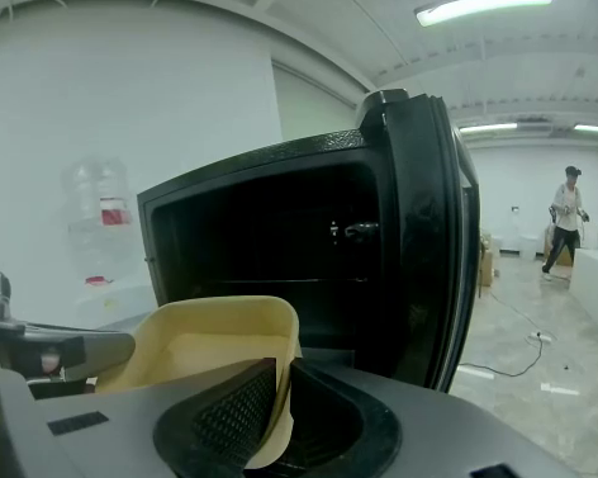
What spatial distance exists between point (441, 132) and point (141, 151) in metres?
1.100

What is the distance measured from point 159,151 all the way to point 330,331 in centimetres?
108.9

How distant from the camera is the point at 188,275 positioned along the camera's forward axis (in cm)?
31.2

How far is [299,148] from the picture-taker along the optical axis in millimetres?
186

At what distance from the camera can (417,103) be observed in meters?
0.120

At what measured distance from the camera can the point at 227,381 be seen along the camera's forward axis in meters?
0.070

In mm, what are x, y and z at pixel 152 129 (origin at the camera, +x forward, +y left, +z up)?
(758, 708, 567)

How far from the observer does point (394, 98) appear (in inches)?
5.08

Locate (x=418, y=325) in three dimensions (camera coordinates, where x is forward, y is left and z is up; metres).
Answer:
(0.146, -0.108, -0.073)

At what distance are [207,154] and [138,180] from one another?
0.389 meters

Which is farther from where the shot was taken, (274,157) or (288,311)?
(274,157)

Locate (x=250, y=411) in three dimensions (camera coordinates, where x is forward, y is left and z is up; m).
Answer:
(0.068, 0.022, -0.081)

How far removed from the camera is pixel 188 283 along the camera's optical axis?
309mm

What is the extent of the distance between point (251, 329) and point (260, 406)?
0.074m

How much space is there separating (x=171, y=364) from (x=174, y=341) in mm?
23

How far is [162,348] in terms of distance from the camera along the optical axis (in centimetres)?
13.8

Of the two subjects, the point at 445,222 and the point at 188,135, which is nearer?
the point at 445,222

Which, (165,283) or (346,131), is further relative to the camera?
(165,283)

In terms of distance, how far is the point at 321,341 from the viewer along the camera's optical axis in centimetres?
52.1

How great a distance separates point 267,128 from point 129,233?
108.6cm

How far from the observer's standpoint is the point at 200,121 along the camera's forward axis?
36.80 inches

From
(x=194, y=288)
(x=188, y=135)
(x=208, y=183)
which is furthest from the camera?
(x=188, y=135)

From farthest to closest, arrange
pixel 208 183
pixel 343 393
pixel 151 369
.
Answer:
pixel 208 183, pixel 151 369, pixel 343 393
